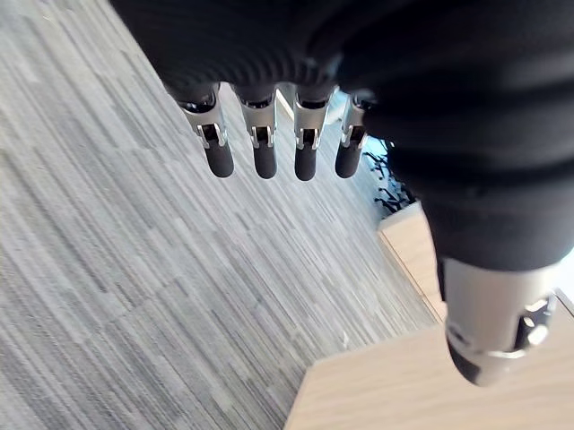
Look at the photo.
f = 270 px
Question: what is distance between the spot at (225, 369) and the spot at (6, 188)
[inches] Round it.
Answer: 29 in.

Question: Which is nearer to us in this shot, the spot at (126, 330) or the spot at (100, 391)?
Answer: The spot at (100, 391).

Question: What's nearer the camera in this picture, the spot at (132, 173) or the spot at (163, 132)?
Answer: The spot at (132, 173).

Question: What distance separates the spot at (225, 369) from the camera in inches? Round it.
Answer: 33 in.

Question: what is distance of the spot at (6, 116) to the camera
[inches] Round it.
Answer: 28 in.

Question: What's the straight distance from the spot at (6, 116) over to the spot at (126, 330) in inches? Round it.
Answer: 26 in.

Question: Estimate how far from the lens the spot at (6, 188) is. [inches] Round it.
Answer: 25 in.

